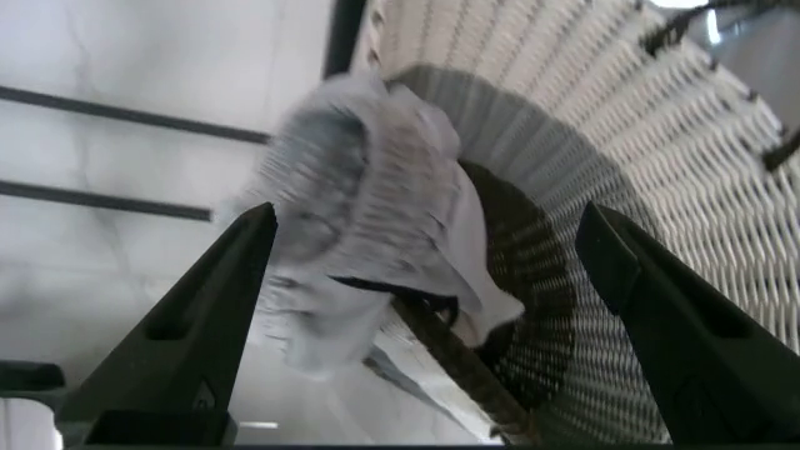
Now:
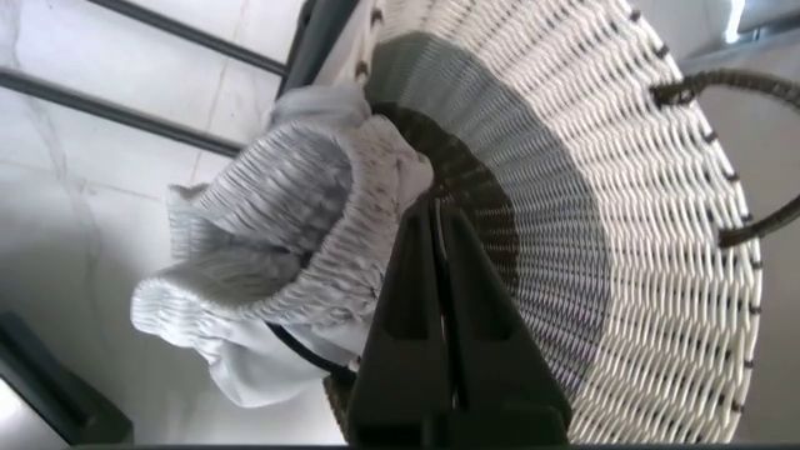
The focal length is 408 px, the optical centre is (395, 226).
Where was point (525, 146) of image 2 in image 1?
[543, 148]
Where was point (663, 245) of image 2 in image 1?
[709, 194]
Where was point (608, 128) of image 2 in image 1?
[613, 97]
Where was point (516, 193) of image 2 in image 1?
[547, 199]
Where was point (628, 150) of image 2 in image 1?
[640, 111]
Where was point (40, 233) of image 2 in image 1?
[108, 330]
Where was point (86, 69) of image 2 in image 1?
[141, 178]
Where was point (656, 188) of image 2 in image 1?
[681, 137]
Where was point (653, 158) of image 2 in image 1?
[666, 109]
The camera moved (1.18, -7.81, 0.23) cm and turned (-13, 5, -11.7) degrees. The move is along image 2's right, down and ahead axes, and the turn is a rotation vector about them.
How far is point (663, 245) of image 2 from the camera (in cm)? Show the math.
In image 1: (709, 194)
Lens distortion: small
With the camera's turn undone = (709, 194) rotated by (13, -5, 11.7) degrees = (672, 163)
Disparity in y = 163 − 245 = -82 px
Pixels from centre = 163 − 226 = -63 px
Depth = (focal length × move down − pixels from centre × move ahead) / disparity = (408 × (-7.81) − (-63) × 0.23) / (-82) = (-3186.48 − (-14.49)) / (-82) = -3171.99 / (-82) = 38.7 cm
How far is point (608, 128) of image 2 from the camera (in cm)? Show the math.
In image 1: (613, 97)
Lens distortion: small
With the camera's turn undone = (613, 97) rotated by (13, -5, 11.7) degrees = (618, 43)
Disparity in y = 43 − 128 = -85 px
Pixels from centre = 43 − 226 = -183 px
Depth = (focal length × move down − pixels from centre × move ahead) / disparity = (408 × (-7.81) − (-183) × 0.23) / (-85) = (-3186.48 − (-42.09)) / (-85) = -3144.39 / (-85) = 37.0 cm
